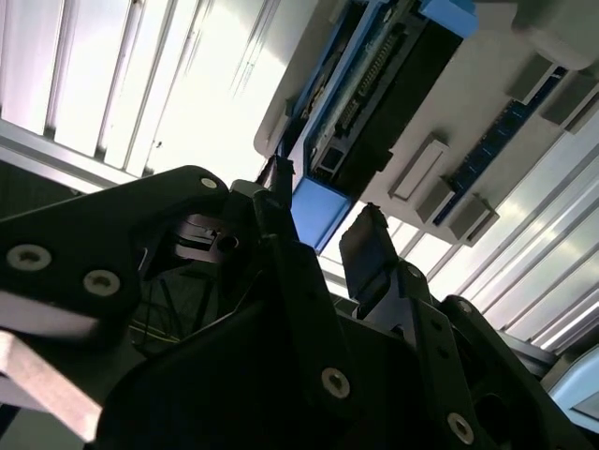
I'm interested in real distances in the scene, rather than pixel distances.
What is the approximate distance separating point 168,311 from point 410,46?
1.309 meters

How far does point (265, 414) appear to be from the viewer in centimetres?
6.2

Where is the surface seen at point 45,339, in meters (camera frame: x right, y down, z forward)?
(-0.042, 0.019, 0.060)

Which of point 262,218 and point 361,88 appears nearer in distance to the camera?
point 262,218

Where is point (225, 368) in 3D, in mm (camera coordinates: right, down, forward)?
(-13, 26, 66)

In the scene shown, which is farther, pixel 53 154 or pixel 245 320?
pixel 53 154

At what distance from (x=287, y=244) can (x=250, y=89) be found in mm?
214

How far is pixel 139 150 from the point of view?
0.992 ft

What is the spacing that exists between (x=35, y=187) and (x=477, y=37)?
0.375 m

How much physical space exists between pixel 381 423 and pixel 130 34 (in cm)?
28.7

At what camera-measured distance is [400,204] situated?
316 mm

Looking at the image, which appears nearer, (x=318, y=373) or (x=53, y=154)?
(x=318, y=373)

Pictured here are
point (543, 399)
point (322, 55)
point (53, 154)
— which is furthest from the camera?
point (53, 154)

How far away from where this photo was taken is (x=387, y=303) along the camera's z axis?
11.1cm

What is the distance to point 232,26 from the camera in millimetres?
255

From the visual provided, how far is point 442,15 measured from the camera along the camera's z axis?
0.350ft

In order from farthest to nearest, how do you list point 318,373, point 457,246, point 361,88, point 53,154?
point 457,246 > point 53,154 > point 361,88 > point 318,373

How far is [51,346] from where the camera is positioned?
61 mm

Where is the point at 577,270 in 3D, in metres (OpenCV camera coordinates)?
(0.278, 0.047, 0.364)

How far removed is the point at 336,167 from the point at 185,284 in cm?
127.5

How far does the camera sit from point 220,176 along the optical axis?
1.032 ft

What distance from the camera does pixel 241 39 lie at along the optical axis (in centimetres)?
25.9

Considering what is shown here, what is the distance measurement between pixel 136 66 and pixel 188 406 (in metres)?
0.274
